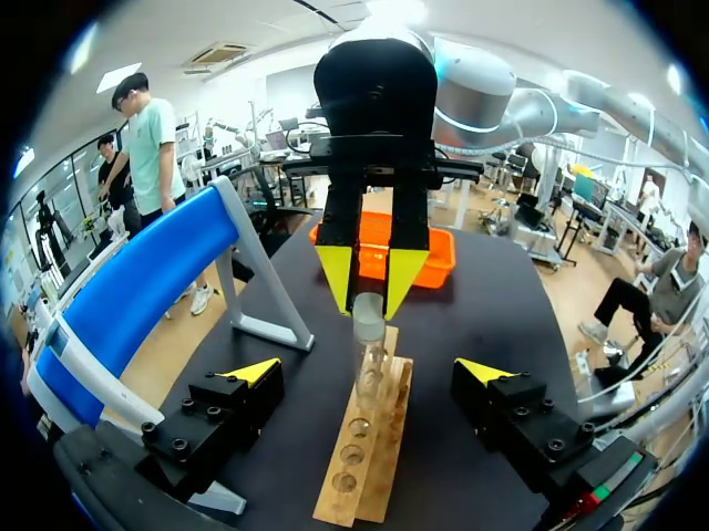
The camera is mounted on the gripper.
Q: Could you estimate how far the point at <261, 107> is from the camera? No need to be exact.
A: 4.4 meters
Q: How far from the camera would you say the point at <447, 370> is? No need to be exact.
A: 0.3 meters
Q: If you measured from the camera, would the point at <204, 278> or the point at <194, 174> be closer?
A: the point at <204, 278>
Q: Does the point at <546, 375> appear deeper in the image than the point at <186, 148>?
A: nope
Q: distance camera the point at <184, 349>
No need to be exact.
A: 1.2 meters
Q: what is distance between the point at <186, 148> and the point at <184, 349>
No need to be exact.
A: 4.1 meters
